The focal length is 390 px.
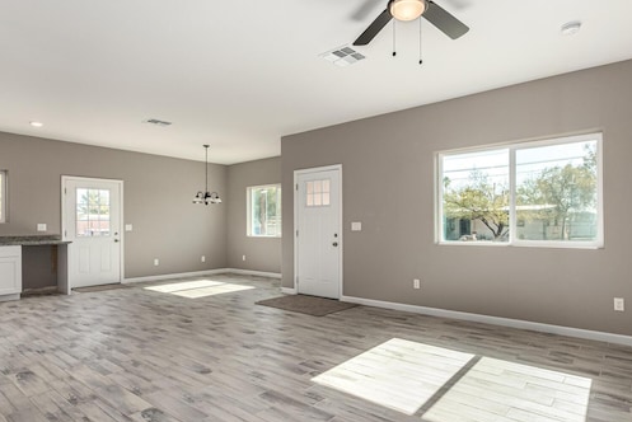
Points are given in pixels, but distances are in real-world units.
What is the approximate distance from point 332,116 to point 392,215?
1722mm

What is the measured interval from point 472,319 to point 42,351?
454 cm

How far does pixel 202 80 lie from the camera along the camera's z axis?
14.9ft

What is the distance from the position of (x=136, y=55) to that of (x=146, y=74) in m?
0.48

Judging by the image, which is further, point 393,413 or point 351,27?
point 351,27

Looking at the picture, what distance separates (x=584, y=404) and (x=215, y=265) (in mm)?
8739

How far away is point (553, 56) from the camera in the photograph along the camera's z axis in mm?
3671

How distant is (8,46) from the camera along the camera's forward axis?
3.79 metres

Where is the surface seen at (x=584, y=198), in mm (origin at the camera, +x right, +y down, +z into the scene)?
(2835, -127, 3941)

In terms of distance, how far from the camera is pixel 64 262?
733 cm

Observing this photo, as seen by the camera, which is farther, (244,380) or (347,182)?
(347,182)

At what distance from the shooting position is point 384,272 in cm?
555

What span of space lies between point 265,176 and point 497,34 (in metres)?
6.55

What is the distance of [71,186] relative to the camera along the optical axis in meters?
7.76

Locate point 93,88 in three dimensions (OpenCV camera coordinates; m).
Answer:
(-2.56, -1.41, 4.84)

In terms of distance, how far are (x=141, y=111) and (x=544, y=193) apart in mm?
5323

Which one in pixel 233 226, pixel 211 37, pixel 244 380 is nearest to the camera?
pixel 244 380

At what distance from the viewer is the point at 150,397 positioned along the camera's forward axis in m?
2.72

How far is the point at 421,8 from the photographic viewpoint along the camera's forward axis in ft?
7.77

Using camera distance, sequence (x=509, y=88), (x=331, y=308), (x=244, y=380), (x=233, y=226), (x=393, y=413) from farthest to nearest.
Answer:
(x=233, y=226) > (x=331, y=308) > (x=509, y=88) > (x=244, y=380) > (x=393, y=413)

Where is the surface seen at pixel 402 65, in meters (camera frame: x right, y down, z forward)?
(0.89, -1.48, 4.02)

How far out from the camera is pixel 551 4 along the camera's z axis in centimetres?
284

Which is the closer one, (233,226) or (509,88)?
(509,88)
